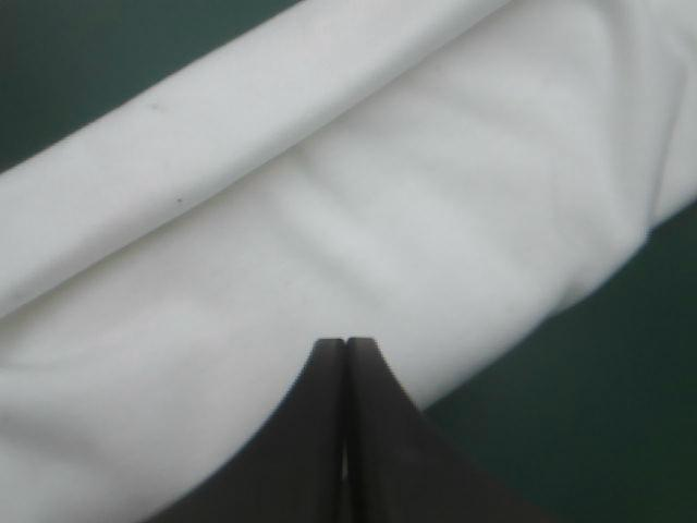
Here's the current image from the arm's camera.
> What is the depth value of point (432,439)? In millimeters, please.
78 millimeters
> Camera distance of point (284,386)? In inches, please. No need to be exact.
7 inches
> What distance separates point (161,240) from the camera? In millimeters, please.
188 millimeters
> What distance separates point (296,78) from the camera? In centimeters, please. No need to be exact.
19 centimeters
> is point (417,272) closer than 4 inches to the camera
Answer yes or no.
no
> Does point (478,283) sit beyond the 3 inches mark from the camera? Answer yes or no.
yes
